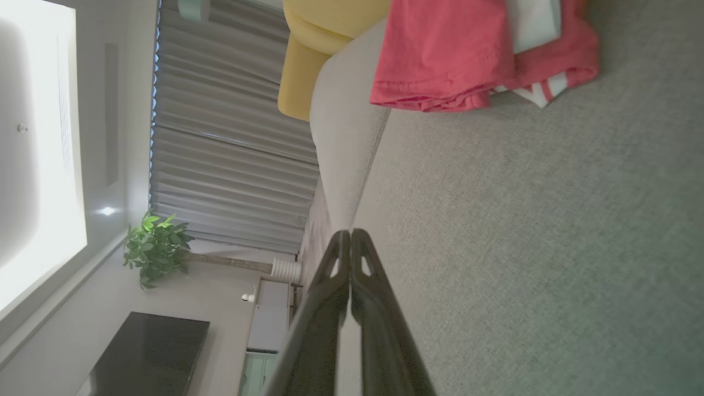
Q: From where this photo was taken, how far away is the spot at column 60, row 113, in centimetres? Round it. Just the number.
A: 252
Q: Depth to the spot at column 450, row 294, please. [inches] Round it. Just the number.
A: 7
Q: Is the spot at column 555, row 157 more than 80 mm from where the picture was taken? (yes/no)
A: Yes
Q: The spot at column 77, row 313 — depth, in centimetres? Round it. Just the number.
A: 247
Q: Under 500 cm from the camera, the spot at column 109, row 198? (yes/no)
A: Yes
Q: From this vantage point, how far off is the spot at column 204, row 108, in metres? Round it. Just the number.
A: 3.50
